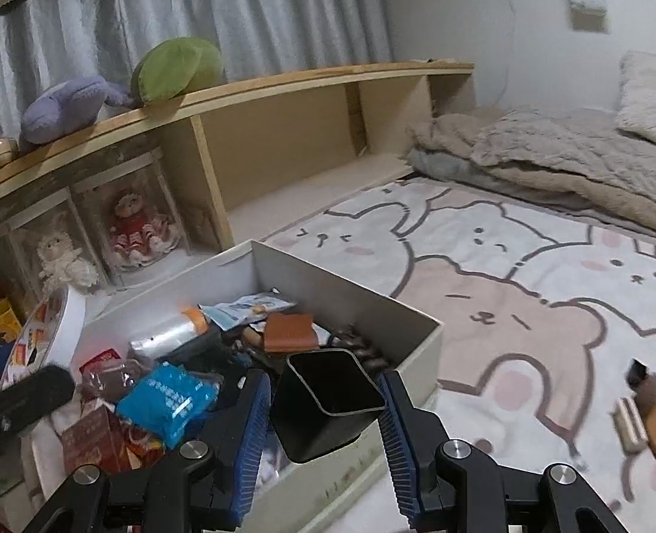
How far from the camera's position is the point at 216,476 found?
6.6 cm

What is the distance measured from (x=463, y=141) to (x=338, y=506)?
2.818ft

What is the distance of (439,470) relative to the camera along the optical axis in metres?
0.067

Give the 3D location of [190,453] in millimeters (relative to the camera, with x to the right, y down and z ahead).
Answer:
(-30, 40, 68)

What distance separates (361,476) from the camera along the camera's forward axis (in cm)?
24.0

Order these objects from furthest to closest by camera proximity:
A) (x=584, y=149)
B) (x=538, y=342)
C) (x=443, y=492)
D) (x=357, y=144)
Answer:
1. (x=357, y=144)
2. (x=584, y=149)
3. (x=538, y=342)
4. (x=443, y=492)

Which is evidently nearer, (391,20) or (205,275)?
(205,275)

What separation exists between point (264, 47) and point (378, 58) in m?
0.506

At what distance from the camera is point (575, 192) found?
65.2 cm

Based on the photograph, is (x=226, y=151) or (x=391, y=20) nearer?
(x=226, y=151)

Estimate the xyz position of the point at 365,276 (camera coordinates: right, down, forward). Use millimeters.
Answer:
(58, 15, 556)

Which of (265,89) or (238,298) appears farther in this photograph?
(265,89)

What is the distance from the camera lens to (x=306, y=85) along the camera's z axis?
644 millimetres

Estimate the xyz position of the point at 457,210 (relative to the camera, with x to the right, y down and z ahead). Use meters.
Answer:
(0.269, -0.119, 0.722)

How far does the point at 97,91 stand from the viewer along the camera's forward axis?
0.351 m

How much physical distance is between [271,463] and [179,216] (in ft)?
1.713

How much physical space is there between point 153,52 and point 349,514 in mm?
611

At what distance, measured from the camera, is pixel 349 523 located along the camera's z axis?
0.768ft

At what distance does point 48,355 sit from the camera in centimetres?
11.9

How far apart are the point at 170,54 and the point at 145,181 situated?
237 millimetres

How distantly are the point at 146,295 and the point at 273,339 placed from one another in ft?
0.540

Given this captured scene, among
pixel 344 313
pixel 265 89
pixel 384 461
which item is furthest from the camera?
pixel 265 89

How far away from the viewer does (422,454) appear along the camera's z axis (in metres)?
0.071
